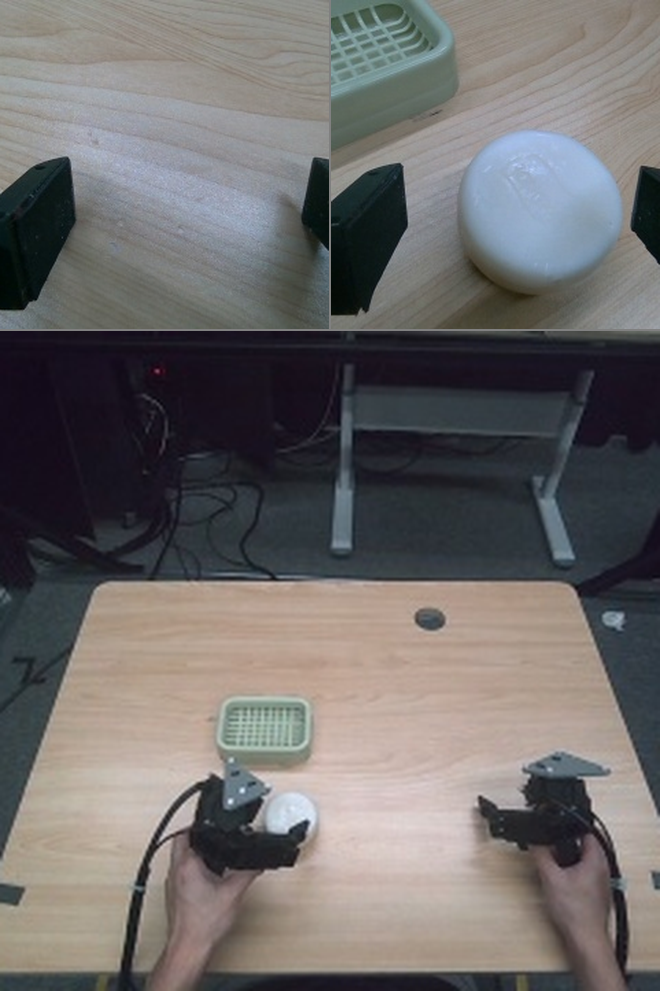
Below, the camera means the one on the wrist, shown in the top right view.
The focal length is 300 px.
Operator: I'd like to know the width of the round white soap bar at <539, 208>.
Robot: Around 60 millimetres, I'd say.
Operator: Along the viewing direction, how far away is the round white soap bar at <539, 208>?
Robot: That's 110 millimetres.
